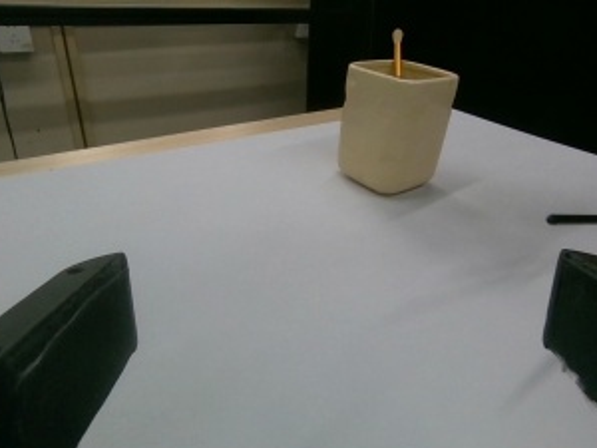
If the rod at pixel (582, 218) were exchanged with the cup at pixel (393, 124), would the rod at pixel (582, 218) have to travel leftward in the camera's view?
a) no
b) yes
b
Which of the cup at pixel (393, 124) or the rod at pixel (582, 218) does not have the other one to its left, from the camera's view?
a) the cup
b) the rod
a
